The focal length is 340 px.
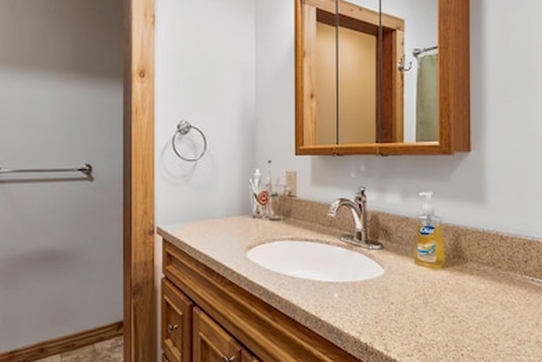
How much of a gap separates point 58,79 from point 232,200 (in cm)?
127

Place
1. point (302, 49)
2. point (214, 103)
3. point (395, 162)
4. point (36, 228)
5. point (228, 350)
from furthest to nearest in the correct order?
point (36, 228), point (214, 103), point (302, 49), point (395, 162), point (228, 350)

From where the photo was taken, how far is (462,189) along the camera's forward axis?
97 centimetres

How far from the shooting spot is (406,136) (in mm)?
1044

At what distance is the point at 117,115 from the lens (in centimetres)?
211

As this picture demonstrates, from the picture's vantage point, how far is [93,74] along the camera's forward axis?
201cm

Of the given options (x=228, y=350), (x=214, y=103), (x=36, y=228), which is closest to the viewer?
(x=228, y=350)

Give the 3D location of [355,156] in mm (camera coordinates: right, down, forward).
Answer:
(309, -100, 1265)

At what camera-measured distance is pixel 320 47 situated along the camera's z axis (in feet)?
4.35

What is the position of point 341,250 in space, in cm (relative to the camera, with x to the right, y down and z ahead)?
(22, 21, 112)

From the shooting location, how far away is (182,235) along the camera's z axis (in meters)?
1.24

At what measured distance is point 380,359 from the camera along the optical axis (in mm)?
531

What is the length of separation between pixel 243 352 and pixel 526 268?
696 millimetres

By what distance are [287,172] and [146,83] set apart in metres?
0.74

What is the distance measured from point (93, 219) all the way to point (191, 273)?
1.29m

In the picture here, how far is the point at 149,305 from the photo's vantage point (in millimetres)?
1490

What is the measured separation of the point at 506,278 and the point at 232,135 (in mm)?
1225

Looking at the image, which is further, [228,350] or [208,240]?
[208,240]

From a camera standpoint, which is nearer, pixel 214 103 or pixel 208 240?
pixel 208 240

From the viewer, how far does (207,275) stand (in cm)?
105

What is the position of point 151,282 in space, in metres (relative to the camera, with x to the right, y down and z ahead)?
(-0.52, 0.42, 1.50)

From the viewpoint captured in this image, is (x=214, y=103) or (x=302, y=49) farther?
(x=214, y=103)

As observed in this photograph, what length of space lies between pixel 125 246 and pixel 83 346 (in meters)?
1.05
